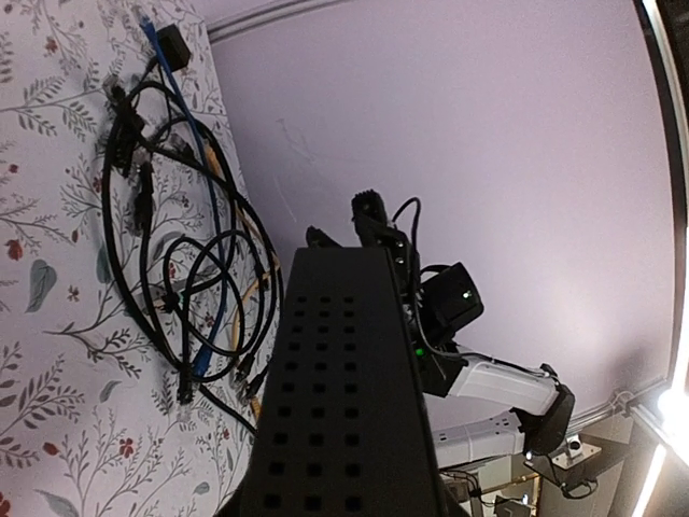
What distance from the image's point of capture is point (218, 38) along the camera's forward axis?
577 mm

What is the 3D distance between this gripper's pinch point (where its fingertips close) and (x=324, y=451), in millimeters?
50

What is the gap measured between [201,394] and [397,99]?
55.5cm

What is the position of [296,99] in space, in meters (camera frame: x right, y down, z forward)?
(-0.080, -0.275, 0.615)

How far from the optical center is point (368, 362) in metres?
0.065

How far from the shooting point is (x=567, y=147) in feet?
2.019

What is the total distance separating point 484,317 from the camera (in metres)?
0.697

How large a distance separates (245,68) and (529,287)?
69.7 centimetres

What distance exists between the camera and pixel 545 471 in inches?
27.43

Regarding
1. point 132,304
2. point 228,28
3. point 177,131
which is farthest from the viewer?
point 228,28

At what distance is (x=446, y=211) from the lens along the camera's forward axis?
2.141 ft

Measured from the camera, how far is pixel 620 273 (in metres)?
0.666

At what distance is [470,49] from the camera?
0.581 metres

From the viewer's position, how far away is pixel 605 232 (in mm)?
650

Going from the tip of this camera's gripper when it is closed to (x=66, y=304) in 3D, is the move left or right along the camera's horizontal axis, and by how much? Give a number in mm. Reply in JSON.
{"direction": "left", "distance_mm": 162}

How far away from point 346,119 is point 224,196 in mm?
271

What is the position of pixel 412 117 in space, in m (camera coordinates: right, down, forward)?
(0.128, -0.241, 0.616)

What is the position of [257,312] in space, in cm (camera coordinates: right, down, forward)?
(-11.7, 8.3, 50.2)

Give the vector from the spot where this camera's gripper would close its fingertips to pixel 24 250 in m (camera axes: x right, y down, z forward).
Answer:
(-0.172, -0.053, 0.054)

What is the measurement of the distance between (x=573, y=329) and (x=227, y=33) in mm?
934

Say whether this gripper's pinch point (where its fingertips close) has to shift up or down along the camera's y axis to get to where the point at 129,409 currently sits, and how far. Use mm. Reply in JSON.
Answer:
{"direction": "down", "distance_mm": 52}

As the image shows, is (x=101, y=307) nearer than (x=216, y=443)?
Yes

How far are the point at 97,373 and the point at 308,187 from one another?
1.685 feet

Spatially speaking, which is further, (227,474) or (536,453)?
(536,453)

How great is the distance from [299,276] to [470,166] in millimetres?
620

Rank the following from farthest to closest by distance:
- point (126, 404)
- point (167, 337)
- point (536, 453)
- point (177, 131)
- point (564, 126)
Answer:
point (564, 126)
point (536, 453)
point (177, 131)
point (167, 337)
point (126, 404)

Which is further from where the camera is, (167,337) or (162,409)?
(167,337)
